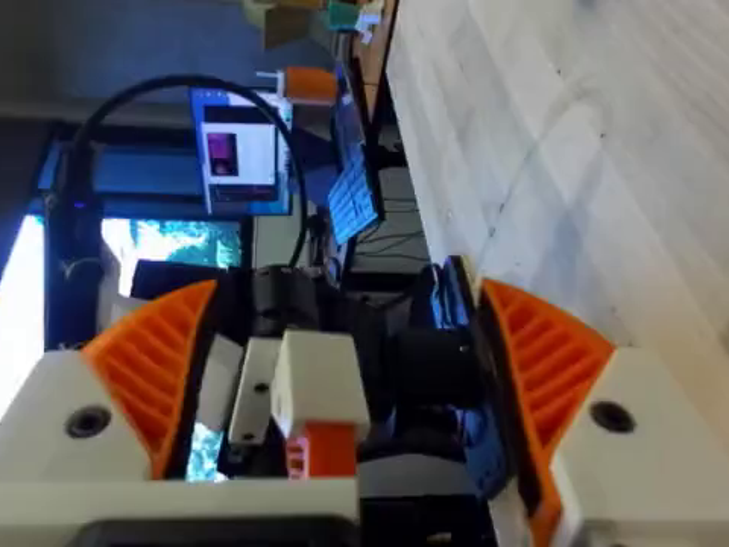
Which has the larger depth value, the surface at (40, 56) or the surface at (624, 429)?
Probably the surface at (40, 56).
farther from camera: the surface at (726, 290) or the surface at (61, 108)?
My answer is the surface at (61, 108).
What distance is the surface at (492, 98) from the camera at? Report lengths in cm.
Approximately 45.3 cm.
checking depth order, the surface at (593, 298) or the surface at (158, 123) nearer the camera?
Should be the surface at (593, 298).
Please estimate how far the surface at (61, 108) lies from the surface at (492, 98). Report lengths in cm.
It's about 423.1 cm.
